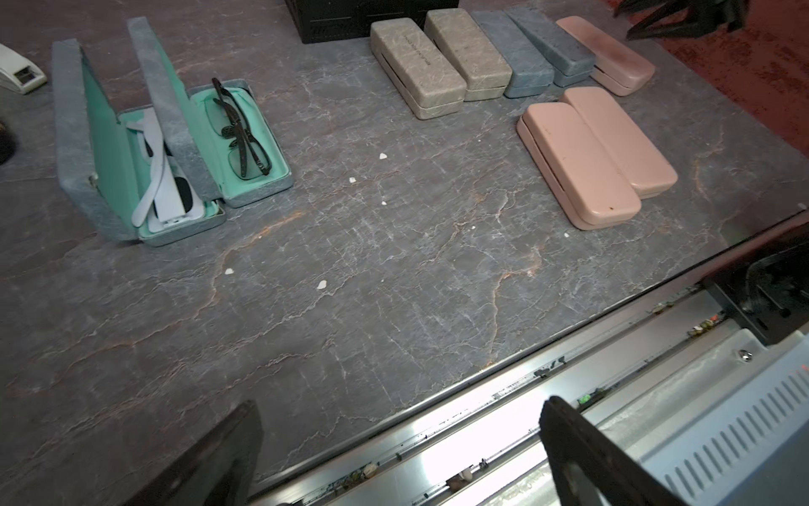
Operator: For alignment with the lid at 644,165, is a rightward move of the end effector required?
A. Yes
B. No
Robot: A
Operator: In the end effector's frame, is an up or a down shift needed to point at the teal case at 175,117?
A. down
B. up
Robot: B
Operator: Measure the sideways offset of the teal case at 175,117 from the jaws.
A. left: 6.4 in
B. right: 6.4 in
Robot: A
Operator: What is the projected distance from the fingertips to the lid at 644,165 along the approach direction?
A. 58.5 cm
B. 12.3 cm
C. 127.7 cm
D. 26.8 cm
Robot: D
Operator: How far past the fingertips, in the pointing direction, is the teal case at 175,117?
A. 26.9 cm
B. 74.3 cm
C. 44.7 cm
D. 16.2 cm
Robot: D
